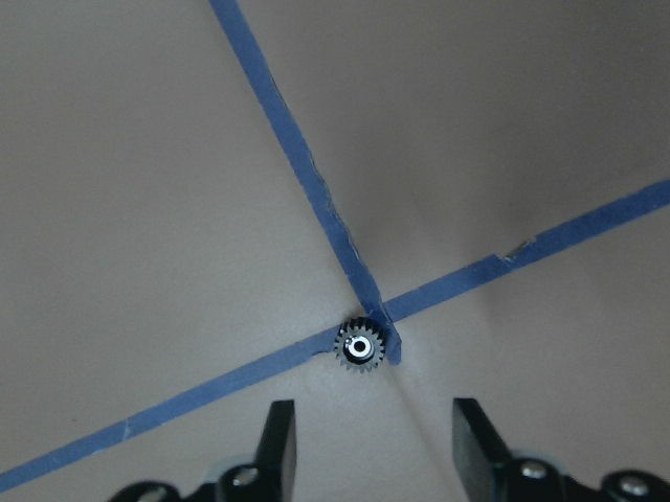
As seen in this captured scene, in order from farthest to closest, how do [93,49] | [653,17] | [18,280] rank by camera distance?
1. [18,280]
2. [93,49]
3. [653,17]

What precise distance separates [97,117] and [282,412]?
0.503 ft

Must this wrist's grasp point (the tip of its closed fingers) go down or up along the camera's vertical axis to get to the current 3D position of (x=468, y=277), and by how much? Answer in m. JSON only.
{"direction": "up", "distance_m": 0.047}

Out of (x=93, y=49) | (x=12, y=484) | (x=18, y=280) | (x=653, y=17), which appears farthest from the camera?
(x=12, y=484)

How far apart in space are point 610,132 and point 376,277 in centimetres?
10.6

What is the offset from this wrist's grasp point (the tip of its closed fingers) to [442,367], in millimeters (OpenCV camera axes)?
(34, -7, 51)

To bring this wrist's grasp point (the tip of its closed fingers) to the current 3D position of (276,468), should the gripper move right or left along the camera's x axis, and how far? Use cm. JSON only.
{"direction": "left", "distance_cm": 2.6}

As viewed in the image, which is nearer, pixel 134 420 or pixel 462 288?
pixel 462 288

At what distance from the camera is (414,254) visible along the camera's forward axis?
20.4 centimetres

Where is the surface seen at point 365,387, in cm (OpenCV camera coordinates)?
(1.3, 6.1, 21.8)

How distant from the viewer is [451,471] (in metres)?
0.220

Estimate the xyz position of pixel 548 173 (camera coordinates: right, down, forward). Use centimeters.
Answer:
(8.2, -3.1, 19.0)

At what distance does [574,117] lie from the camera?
0.185 meters

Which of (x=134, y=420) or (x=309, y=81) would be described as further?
(x=134, y=420)

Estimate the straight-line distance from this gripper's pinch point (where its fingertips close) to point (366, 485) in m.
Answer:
0.085

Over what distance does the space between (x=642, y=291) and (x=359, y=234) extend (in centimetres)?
11.5

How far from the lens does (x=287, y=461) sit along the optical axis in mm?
126

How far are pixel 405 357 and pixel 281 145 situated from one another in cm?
10.5

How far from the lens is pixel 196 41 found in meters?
0.200

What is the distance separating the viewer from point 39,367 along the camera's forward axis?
0.793 feet

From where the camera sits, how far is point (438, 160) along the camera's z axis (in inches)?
7.68

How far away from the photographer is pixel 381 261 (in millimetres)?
206

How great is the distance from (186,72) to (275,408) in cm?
14.1

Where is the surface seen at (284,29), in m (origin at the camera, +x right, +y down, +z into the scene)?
(-0.021, -0.088, 0.194)

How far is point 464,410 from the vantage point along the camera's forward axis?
0.470 feet

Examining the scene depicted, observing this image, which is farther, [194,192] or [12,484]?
[12,484]

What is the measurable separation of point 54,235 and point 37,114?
55 mm
